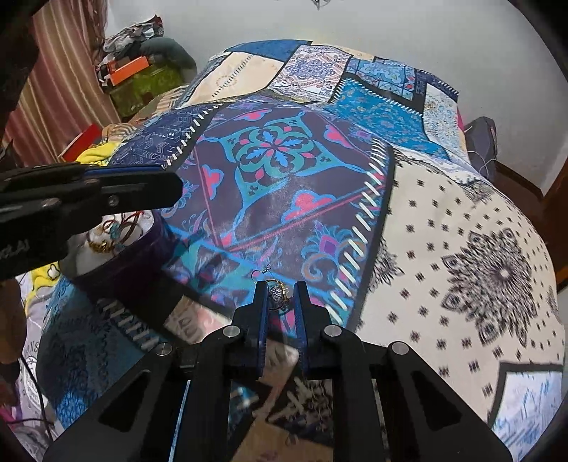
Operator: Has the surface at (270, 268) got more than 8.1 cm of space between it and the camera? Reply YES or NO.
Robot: YES
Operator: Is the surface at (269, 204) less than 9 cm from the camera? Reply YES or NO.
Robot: NO
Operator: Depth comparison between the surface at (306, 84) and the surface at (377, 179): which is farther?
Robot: surface at (306, 84)
